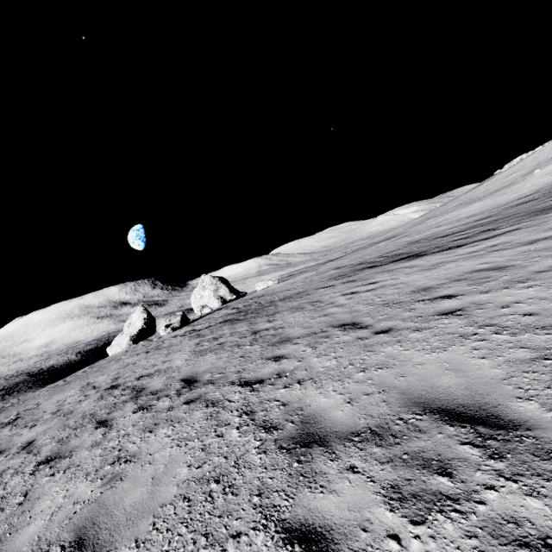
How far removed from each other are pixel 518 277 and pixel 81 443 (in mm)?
9650

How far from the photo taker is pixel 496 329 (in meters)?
4.28

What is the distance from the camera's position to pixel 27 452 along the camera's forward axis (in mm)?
6023

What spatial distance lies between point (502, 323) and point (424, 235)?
746 inches

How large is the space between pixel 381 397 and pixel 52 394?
15.7 metres

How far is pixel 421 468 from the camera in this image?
246cm

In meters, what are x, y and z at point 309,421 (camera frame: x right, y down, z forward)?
(0.44, 1.91, 3.64)

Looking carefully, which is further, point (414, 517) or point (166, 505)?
point (166, 505)

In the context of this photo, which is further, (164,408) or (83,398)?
(83,398)

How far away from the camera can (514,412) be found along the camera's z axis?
8.90 ft

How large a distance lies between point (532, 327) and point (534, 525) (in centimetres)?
314

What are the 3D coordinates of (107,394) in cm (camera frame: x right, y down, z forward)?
(-524, 368, 857)

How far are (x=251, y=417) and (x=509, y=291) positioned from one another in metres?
5.50

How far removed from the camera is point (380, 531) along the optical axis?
6.81ft

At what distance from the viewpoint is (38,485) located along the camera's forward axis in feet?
14.5

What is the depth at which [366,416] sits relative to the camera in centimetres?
337

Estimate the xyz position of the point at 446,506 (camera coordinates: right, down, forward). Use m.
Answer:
(1.29, 1.75, 2.09)

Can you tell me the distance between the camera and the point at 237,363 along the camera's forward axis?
6.82 meters

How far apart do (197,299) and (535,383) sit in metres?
40.7

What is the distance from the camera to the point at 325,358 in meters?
5.32

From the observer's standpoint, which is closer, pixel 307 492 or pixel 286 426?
pixel 307 492

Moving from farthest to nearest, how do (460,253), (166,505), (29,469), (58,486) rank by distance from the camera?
(460,253) > (29,469) > (58,486) > (166,505)

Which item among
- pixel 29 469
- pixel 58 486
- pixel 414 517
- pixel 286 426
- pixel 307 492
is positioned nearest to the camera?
pixel 414 517
